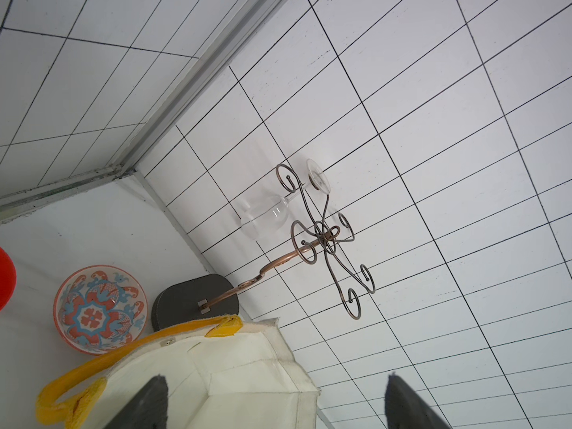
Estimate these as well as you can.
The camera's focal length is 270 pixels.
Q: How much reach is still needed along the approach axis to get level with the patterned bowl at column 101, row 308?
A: approx. 258 mm
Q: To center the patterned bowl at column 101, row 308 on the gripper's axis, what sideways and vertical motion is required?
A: 264 mm left, 190 mm down
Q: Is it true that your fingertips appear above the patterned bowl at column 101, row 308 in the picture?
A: no
